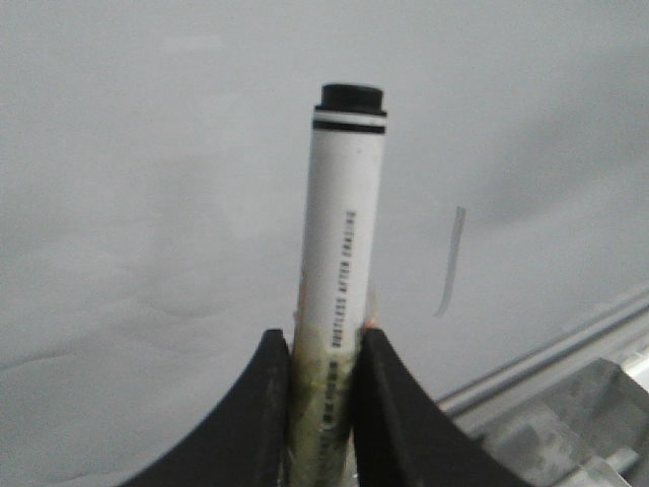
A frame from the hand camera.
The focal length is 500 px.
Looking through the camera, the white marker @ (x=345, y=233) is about 10 centimeters away.
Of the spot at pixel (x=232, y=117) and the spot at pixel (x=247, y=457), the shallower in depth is the spot at pixel (x=247, y=457).
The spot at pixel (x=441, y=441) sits 7 centimeters from the camera.
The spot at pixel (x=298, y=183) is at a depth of 19 centimeters.
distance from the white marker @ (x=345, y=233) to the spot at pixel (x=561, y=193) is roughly 23 centimeters
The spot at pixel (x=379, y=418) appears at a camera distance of 8 centimeters.
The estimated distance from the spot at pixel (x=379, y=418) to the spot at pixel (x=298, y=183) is 12 centimeters.
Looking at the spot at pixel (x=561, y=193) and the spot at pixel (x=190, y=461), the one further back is the spot at pixel (x=561, y=193).
